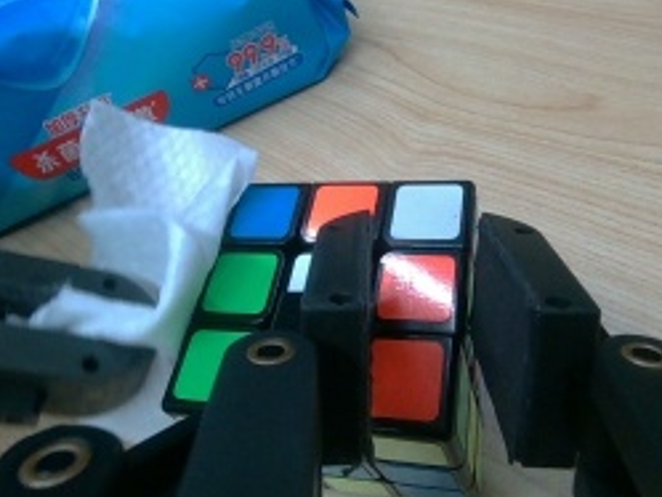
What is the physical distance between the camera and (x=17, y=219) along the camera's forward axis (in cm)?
23.4

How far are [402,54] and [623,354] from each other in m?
0.198

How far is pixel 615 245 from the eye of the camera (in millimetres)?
165

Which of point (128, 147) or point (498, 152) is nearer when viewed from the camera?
point (128, 147)

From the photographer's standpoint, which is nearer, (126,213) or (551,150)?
(126,213)

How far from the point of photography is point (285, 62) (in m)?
0.229

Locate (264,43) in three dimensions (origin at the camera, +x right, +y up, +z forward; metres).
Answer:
(-0.025, 0.077, 0.219)

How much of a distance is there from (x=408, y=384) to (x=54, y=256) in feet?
0.612

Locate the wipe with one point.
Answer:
[155,205]

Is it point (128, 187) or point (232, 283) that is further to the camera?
point (128, 187)

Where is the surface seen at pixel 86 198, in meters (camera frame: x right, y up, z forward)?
(-0.100, 0.021, 0.243)

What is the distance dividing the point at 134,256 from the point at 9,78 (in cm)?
12.7

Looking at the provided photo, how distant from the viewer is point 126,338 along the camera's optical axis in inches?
4.32

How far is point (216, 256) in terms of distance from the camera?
10.9 centimetres

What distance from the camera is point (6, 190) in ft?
0.723

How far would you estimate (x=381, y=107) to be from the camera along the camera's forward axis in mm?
226

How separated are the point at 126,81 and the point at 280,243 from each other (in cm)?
13.4

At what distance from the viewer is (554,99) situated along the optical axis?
20.3cm
